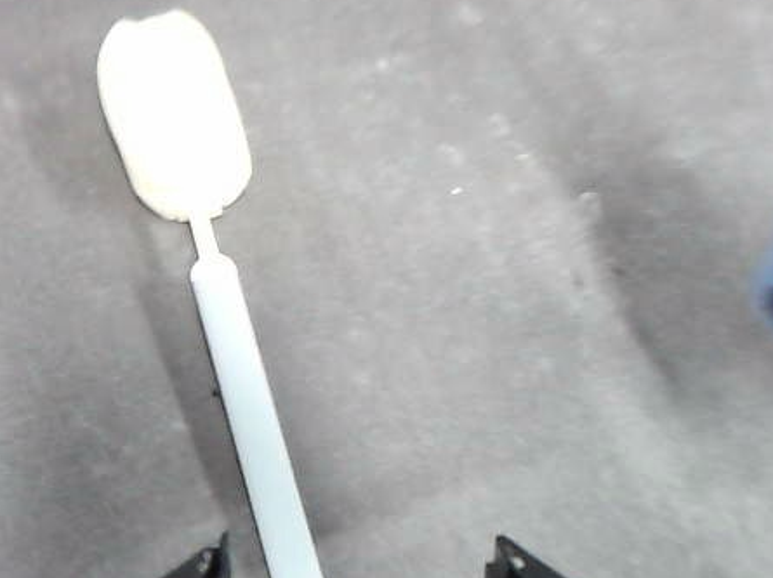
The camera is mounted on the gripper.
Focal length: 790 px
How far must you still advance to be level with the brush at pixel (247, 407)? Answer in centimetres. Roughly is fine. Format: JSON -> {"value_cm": 18}
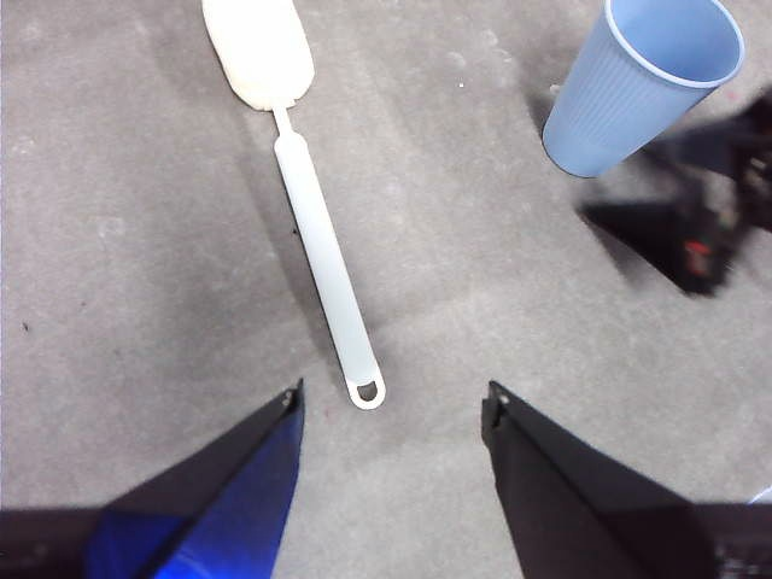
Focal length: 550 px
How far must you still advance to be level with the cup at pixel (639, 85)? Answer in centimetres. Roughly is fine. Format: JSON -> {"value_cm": 18}
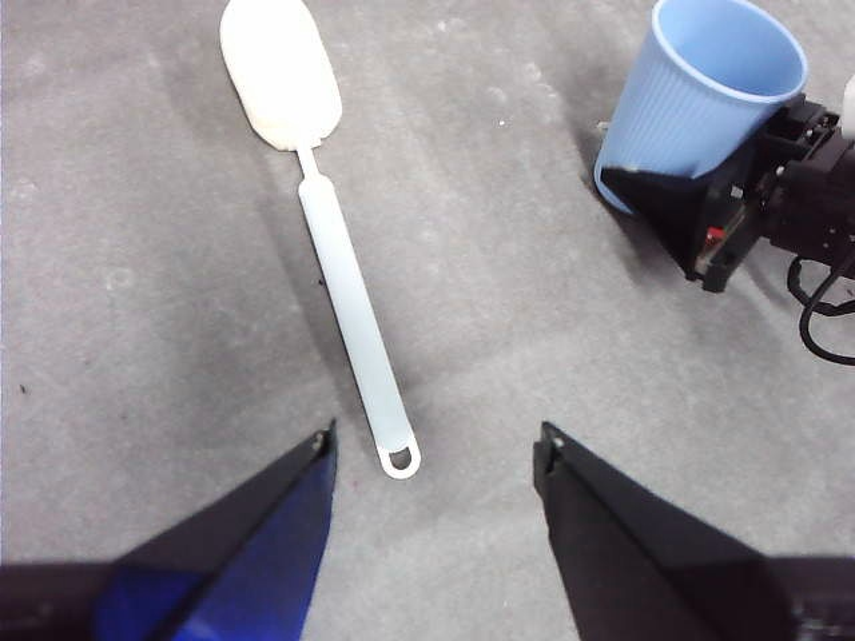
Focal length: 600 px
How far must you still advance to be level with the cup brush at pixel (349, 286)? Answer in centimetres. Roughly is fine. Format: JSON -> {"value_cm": 18}
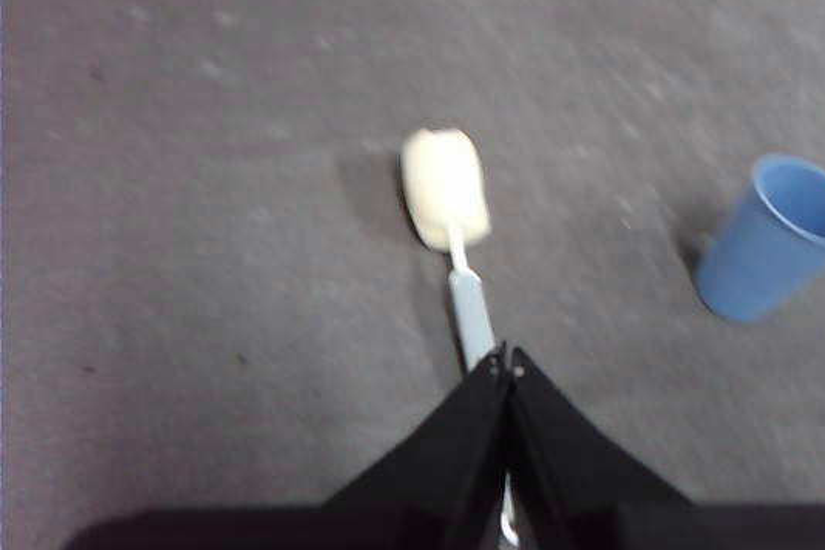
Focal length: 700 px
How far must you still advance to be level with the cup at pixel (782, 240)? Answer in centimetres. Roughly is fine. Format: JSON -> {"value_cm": 30}
